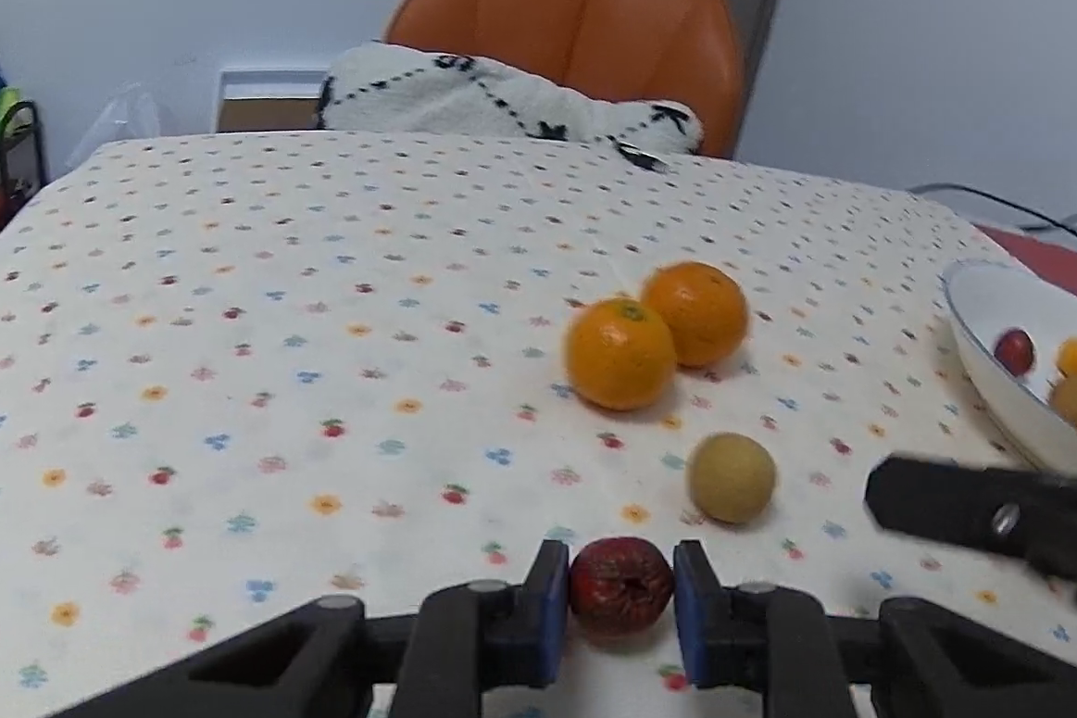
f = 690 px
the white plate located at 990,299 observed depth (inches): 14
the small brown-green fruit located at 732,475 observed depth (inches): 8
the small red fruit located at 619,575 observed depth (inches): 6
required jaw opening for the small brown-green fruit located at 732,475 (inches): 1
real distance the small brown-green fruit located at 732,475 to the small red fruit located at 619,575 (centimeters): 6
